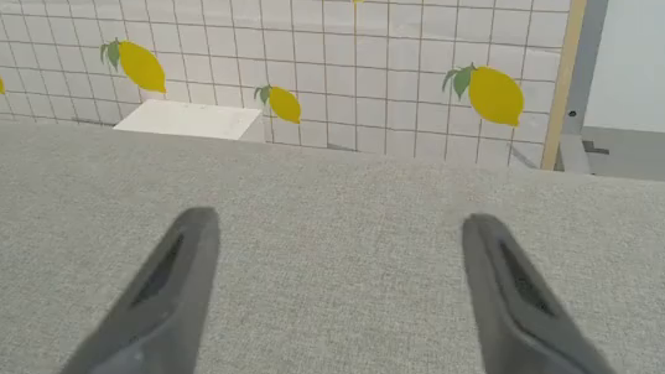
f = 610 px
Say how far the spot at 92,188 is from the spot at 560,243. Report lengths in m. Roughly is fine. Answer: 0.30
The spot at 390,129 to the spot at 51,274, how far, in m? Roughly is fine. Answer: 0.69
Who's farther from the camera here, the spot at 92,188 or the spot at 560,243? Answer: spot at 92,188
Which is more close to camera, the spot at 390,129 or the spot at 51,274? Answer: spot at 51,274
depth from camera for the spot at 661,235
Report lengths in m. Roughly is fine. Answer: 0.37
Taking 0.7 m as the threshold, is the spot at 3,200 beyond it from the camera? Answer: No.
Tell me the distance from the viewpoint to the spot at 540,181. Report lengths in m. Roughly is fine. Answer: 0.42
